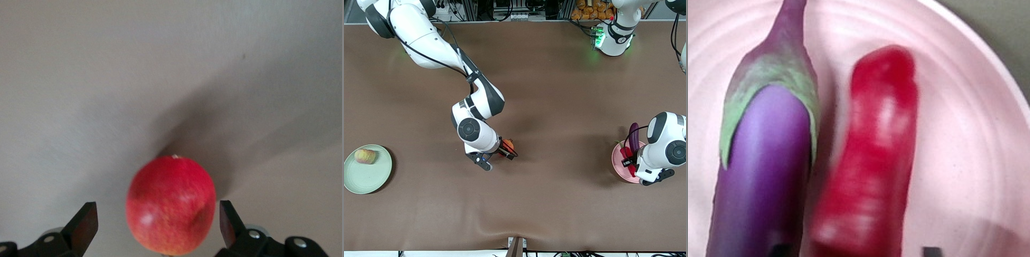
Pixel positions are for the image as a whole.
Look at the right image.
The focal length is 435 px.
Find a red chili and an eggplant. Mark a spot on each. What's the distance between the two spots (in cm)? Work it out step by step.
Red chili: pixel (870, 186), depth: about 16.2 cm
Eggplant: pixel (764, 173), depth: about 16.1 cm
Offset in the image plane: about 4.0 cm
Depth offset = 16.2 - 16.1 = 0.1 cm
Distance = sqrt(offset in the image plane^2 + depth offset^2) = sqrt(4.0^2 + 0.1^2) = 4.0 cm
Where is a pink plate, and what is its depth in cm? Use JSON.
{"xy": [993, 128], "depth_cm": 17.2}
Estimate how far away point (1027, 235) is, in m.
0.175
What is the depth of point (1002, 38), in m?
0.176
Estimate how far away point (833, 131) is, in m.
0.193
